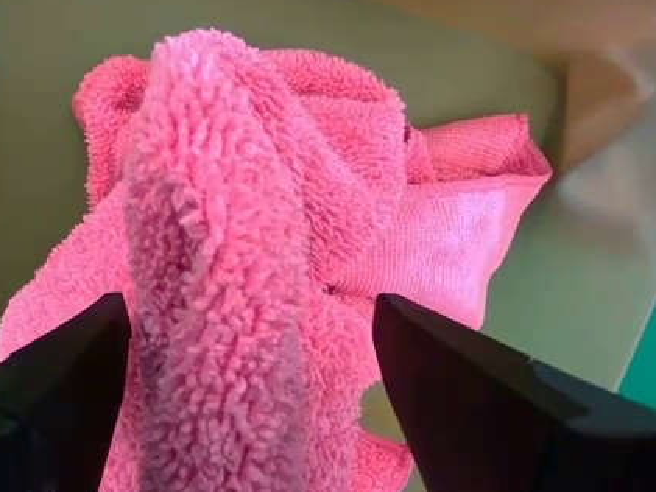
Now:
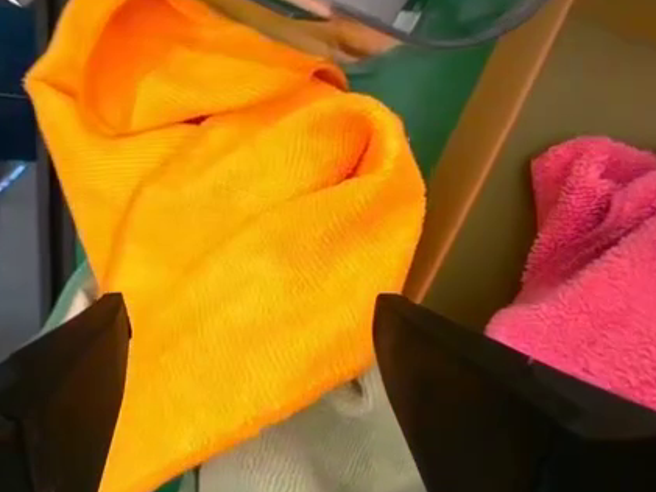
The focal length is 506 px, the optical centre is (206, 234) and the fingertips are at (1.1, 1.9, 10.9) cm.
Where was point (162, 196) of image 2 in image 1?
out of view
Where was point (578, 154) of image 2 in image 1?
[93, 83]
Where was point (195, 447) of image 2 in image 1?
out of view
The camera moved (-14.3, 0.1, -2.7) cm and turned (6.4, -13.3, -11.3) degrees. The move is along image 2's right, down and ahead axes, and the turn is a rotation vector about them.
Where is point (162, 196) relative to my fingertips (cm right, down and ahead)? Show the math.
Match in image 1: out of view, so can't triangulate
Estimated depth: about 20.6 cm
Right of the camera = (x - centre x) * depth / focal length = (162 - 206) * 20.6 / 506 = -1.8 cm
Down from the camera = (y - centre y) * depth / focal length = (196 - 234) * 20.6 / 506 = -1.5 cm
From the fingertips = (right, down, depth) - fingertips = (-1.8, -1.5, 20.6) - (1.1, 1.9, 10.9) = (-2.9, -3.4, 9.7) cm
Would the fingertips close on that exact spot? no
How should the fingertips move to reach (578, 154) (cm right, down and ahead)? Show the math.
Match in image 1: (93, 83)
Lens distortion: small
Without the rotation = (93, 83) rotated by (-6.4, 13.3, 11.3) degrees = (238, 138)
Shift in x = 238 - 578 = -340 px
Pixels from centre = 238 - 206 = 32 px
Depth = (focal length * move right - pixels from centre * move ahead) / shift = (506 * (-14.3) - 32 * (-2.7)) / (-340) = (-7235.8 - (-86.4)) / (-340) = -7149.4 / (-340) = 21.0 cm
Right of the camera: about 15.7 cm
Down from the camera: about -3.3 cm
From the fingertips = (right, down, depth) - fingertips = (15.7, -3.3, 21.0) - (1.1, 1.9, 10.9) = (14.6, -5.2, 10.1) cm
Would the fingertips close on that exact spot? no
